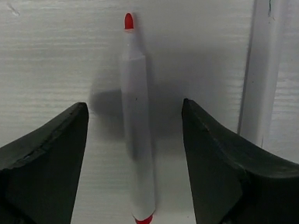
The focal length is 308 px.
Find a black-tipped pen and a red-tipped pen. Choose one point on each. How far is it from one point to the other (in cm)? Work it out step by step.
Black-tipped pen: at (267, 36), depth ≈ 13.9 cm
Red-tipped pen: at (137, 114), depth ≈ 15.1 cm
Gap in the image plane ≈ 7.0 cm
Depth gap = 15.1 - 13.9 = 1.2 cm
Total distance = √(gap in the image plane² + depth gap²) = √(7.0² + 1.2²) = 7.1 cm
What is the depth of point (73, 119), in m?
0.12
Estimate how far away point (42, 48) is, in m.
0.15
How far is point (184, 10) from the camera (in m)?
0.14
